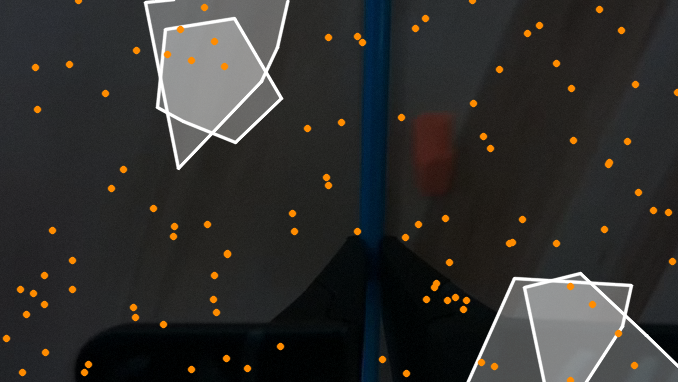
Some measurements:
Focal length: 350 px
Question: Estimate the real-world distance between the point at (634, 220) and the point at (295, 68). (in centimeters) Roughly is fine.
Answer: The distance is about 12cm.

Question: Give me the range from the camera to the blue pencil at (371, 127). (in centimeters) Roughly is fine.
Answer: 10cm or so.

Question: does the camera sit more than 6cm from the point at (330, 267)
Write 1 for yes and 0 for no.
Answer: 1

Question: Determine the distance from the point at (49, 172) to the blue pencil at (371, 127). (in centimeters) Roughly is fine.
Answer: They're about 10cm apart.

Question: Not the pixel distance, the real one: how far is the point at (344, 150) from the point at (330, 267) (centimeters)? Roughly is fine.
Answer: Just about 4cm.

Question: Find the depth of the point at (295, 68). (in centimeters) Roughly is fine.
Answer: I'd say 10cm.

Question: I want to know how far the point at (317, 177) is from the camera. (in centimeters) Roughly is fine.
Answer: Around 11cm.

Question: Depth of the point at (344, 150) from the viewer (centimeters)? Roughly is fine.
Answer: Estimated at 11cm.

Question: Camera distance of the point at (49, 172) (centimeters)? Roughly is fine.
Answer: Estimated at 10cm.

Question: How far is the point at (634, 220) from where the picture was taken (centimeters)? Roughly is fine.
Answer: Somewhere near 12cm.

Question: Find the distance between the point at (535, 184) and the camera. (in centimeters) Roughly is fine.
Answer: Close to 11cm.

